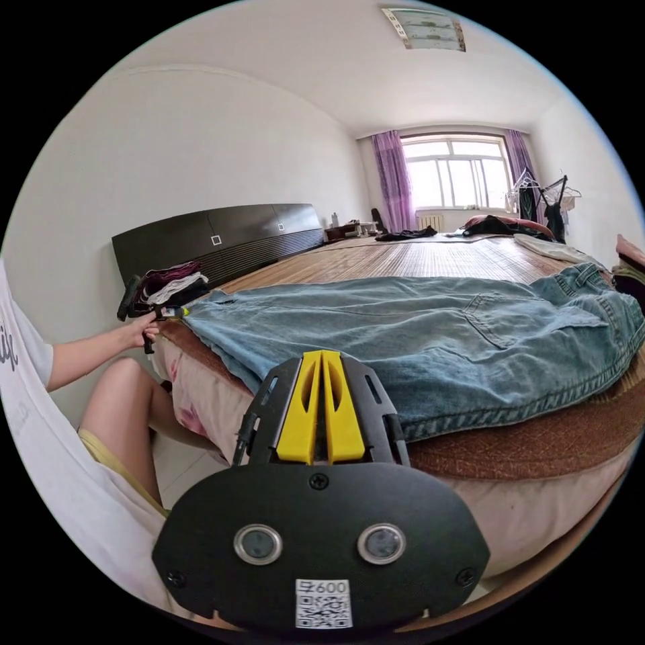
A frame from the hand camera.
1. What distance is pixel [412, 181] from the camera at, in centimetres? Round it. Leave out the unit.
386
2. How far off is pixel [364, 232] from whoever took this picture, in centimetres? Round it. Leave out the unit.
310
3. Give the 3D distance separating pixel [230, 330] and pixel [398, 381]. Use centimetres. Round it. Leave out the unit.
37
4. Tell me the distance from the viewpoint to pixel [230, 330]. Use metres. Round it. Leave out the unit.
0.40
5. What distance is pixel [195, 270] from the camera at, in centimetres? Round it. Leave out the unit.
108
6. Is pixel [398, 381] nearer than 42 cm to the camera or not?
yes
